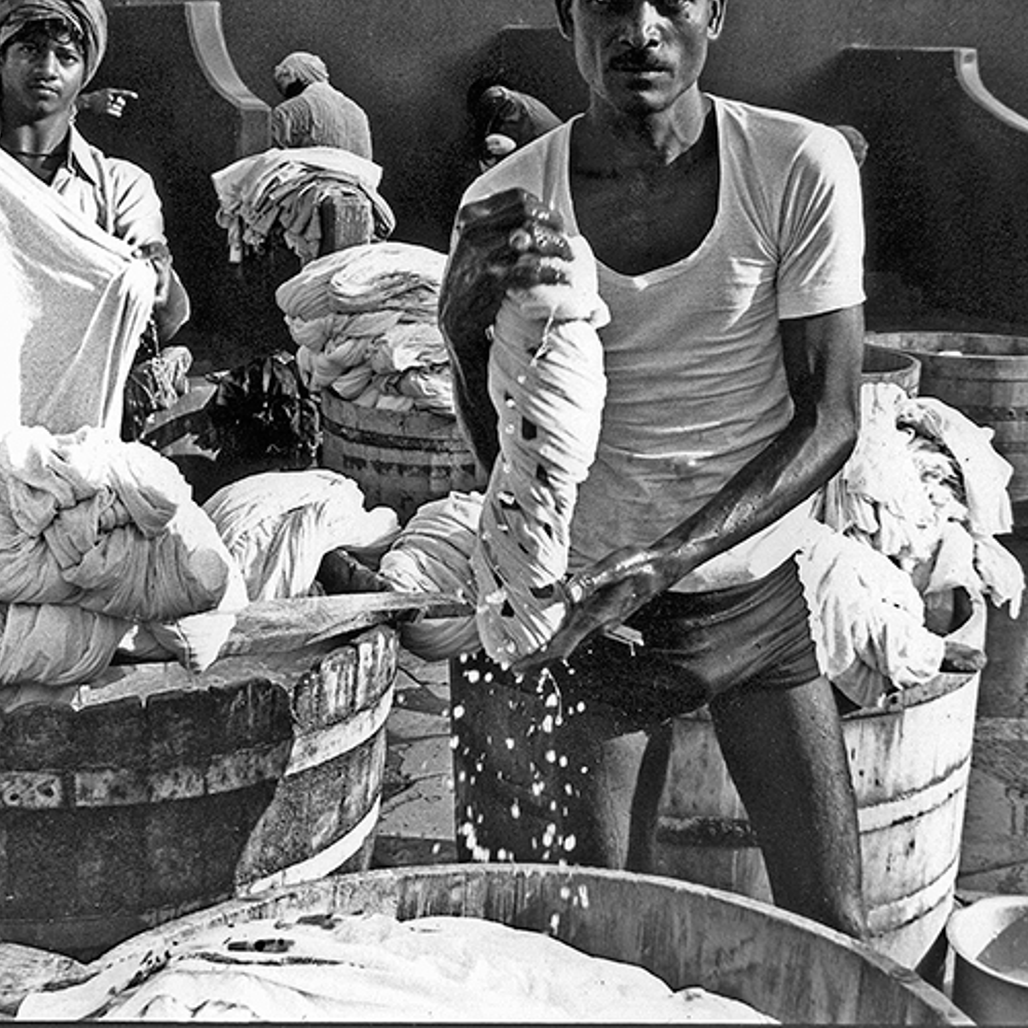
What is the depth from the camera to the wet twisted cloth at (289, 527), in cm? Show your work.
Edges: (246, 589), (396, 514)
Physical span parallel to the image plane: about 32.1 cm
Span in pixels = sqrt((396 - 246)^2 + (589 - 514)^2) = 168 px
Focal length: about 1520 px
Depth = focal length * physical span / span in pixels = 1520 * 32.1 / 168 = 290.4 cm
